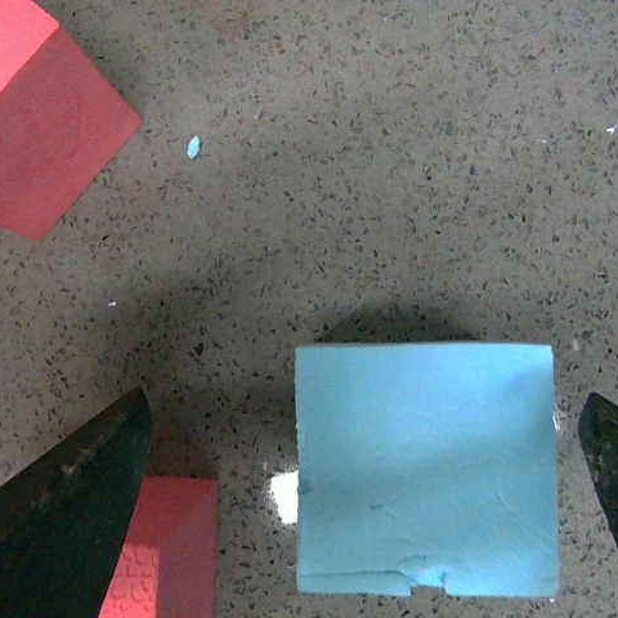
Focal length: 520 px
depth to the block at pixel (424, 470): 5 in
